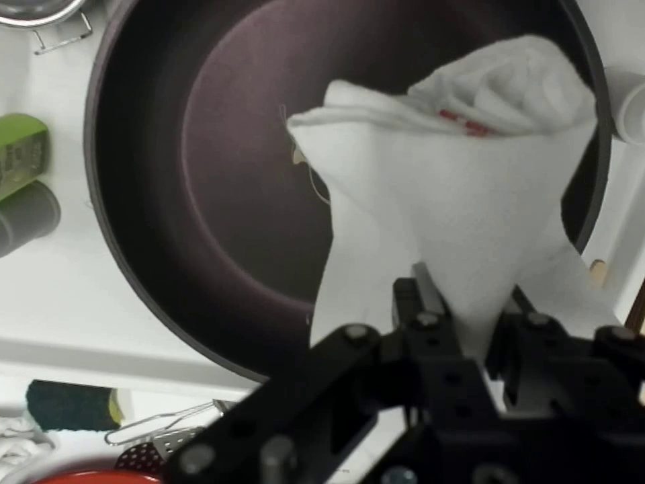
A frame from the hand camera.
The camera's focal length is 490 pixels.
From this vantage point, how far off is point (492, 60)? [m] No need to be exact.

0.15 meters.

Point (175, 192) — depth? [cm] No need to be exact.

35 centimeters.

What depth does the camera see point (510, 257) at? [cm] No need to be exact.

14 centimeters.

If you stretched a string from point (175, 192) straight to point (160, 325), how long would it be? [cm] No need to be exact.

11 centimeters.

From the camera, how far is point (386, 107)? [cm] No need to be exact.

16 centimeters.

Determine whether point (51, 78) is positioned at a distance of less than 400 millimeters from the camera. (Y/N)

Y.

